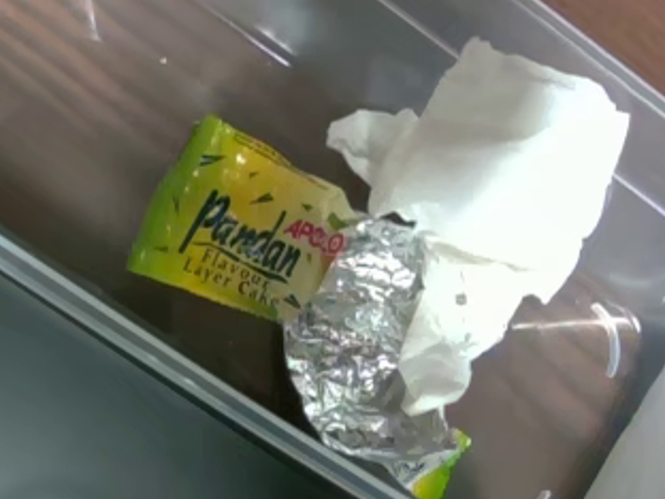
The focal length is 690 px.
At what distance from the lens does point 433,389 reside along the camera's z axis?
0.241 m

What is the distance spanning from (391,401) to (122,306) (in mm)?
101

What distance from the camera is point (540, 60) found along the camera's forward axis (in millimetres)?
201

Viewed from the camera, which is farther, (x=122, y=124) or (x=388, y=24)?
(x=388, y=24)

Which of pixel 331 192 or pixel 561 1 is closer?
pixel 331 192

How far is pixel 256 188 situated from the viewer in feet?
0.744

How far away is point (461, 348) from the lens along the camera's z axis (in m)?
0.249

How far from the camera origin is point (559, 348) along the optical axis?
0.965 ft

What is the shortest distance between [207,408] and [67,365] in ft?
0.173

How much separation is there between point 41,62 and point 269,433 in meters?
0.166

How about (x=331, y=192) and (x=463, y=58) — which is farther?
(x=331, y=192)

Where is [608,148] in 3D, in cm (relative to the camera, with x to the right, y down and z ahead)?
(7.7, -2.8, 21.0)

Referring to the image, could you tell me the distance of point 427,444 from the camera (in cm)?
23.2

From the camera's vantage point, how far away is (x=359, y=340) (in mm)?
244

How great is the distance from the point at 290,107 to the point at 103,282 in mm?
98

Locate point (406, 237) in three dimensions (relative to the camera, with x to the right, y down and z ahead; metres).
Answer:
(0.024, -0.004, 0.247)

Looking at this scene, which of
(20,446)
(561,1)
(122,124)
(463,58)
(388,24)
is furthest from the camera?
(561,1)

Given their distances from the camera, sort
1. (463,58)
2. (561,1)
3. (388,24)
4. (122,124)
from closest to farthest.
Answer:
1. (463,58)
2. (122,124)
3. (388,24)
4. (561,1)

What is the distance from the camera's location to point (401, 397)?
9.53 inches

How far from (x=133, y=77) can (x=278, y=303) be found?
0.099m

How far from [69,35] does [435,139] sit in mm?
139

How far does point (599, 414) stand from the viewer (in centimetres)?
29.7

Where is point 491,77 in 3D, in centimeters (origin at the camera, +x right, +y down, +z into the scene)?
(4.1, -4.6, 19.6)
